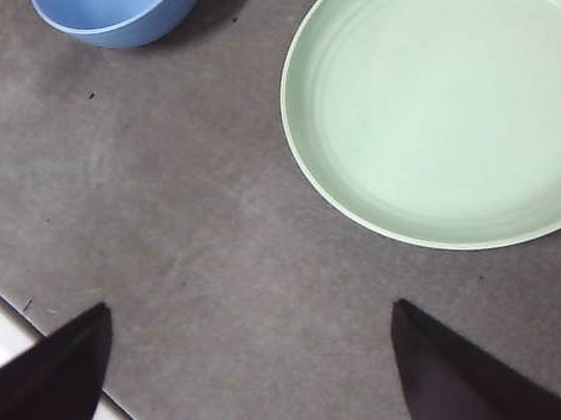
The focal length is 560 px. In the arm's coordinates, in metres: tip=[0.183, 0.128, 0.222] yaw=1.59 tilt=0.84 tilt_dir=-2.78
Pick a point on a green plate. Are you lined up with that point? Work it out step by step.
Green plate: pixel (459, 77)
Spot straight below the gripper: (380, 383)
Error right in the picture ≈ 0.063 m
Error up in the picture ≈ 0.173 m
Picture right, in the arm's axes = (cos(yaw), sin(yaw)) = (cos(1.59), sin(1.59)) = (-0.019, 1.000)
Picture up, in the arm's axes = (-sin(yaw), cos(yaw)) = (-1.000, -0.019)
Move = error right * picture right + error up * picture up = 0.063 * (-0.019, 1.000) + 0.173 * (-1.000, -0.019) = (-0.174, 0.060) m
Target = tip + move = (0.183, 0.128) + (-0.174, 0.060) = (0.009, 0.188) m
Distance to move = sqrt((-0.174)^2 + 0.060^2) = 0.184 m
Lined up (within 0.02 m)? 0.184 >= 0.02, so no
